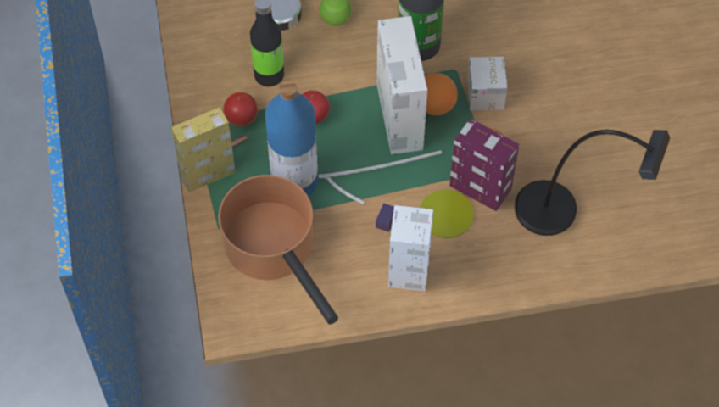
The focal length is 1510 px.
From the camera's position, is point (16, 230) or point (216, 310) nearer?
point (216, 310)

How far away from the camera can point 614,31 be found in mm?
3033

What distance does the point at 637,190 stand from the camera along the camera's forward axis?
9.346 feet

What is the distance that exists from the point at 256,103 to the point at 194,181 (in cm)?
20.0

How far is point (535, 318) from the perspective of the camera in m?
3.445

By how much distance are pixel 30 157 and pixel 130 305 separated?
1.632 feet

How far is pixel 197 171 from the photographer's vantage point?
279.8 cm

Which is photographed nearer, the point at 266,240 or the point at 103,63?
the point at 266,240

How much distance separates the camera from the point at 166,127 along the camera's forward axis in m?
3.702

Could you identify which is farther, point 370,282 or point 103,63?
point 103,63

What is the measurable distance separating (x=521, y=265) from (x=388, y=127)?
0.366m

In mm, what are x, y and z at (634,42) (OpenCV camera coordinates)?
(552, -322, 3020)

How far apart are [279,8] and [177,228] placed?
0.755 m

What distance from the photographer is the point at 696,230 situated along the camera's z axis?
9.205 feet

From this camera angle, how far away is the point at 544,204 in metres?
2.805

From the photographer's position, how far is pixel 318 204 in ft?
9.289

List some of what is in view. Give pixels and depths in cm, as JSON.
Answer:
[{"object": "bottle", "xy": [266, 46], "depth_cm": 284.8}]

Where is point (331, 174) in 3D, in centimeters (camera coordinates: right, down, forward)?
(-5.4, -5.5, 285.7)
